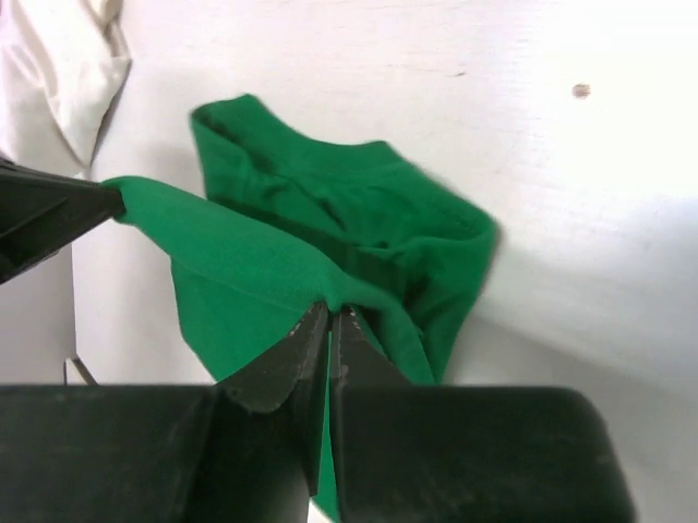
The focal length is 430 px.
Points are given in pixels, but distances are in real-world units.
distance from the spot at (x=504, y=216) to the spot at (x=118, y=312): 54.7 cm
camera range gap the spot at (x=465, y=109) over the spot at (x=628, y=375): 3.3 cm
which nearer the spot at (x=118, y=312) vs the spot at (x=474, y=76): The spot at (x=474, y=76)
